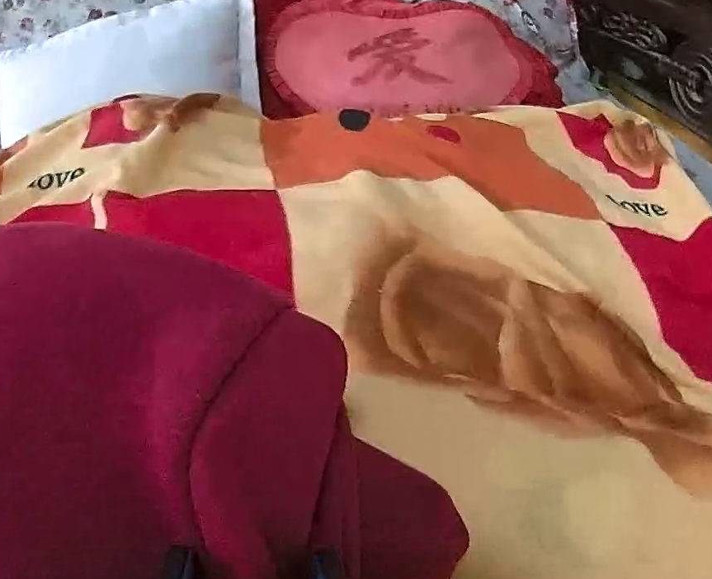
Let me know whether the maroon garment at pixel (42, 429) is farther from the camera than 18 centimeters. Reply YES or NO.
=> NO
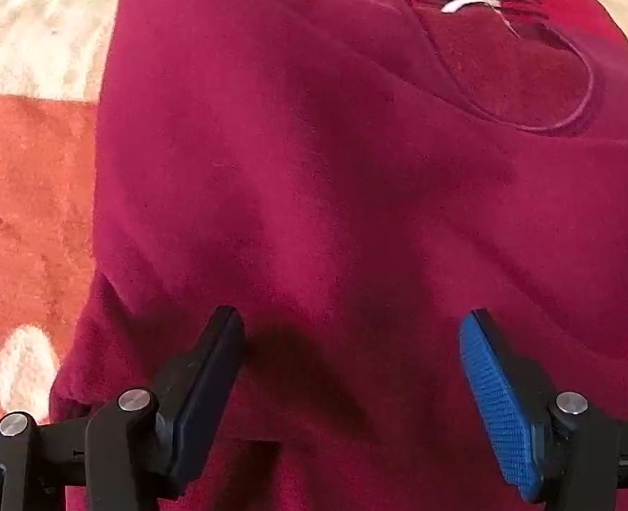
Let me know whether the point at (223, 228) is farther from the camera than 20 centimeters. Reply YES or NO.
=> NO
